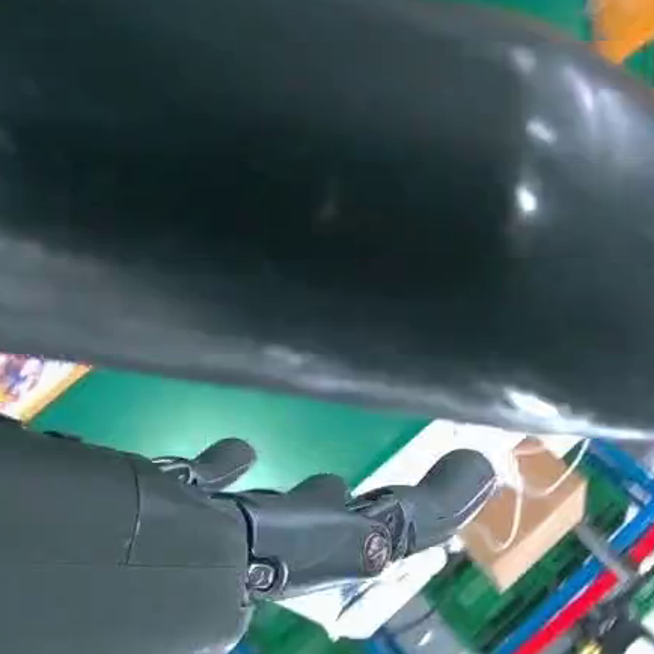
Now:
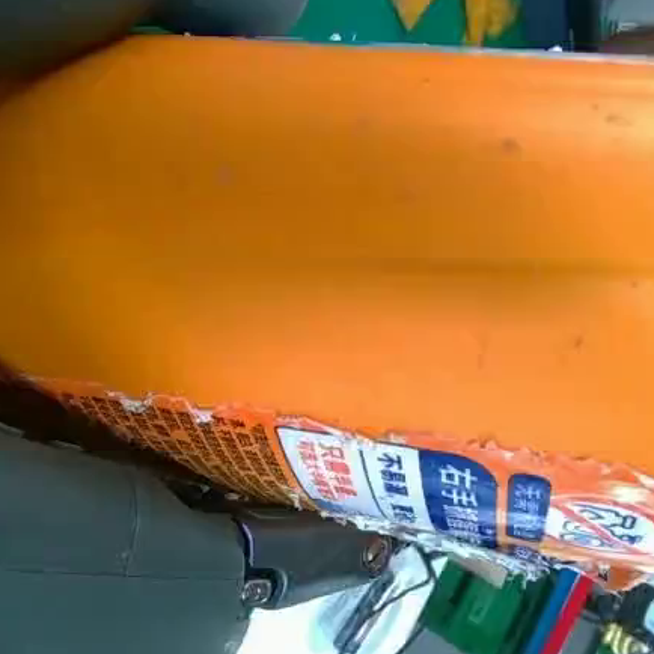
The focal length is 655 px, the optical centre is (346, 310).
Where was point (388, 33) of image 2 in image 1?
hidden
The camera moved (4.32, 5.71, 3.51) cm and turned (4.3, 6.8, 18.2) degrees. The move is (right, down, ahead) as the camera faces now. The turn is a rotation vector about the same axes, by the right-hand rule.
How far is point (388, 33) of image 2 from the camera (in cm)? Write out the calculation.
Same point in image 1: hidden, so can't triangulate
Depth ≈ 62.8 cm
